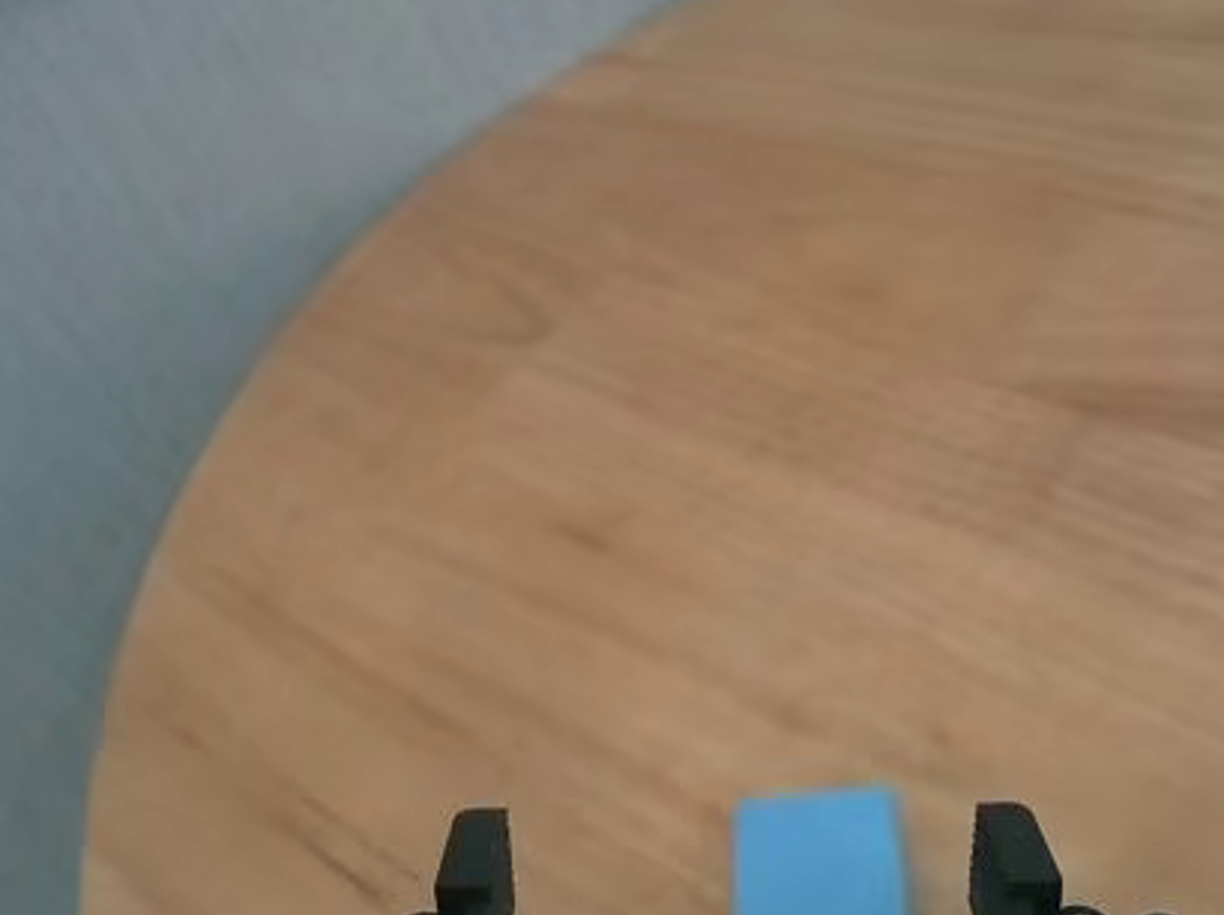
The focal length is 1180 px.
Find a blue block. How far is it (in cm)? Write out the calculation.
Position in the image: (821, 898)
Opposite edges: (736, 910), (908, 891)
Apparent size = sqrt((908 - 736)^2 + (910 - 891)^2) = 173 px
Physical size: about 3.0 cm
Distance = focal length * physical size / apparent size = 1180 * 3.0 / 173 = 20.5 cm
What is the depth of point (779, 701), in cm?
26.9
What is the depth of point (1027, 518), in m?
0.281
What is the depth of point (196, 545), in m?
0.359
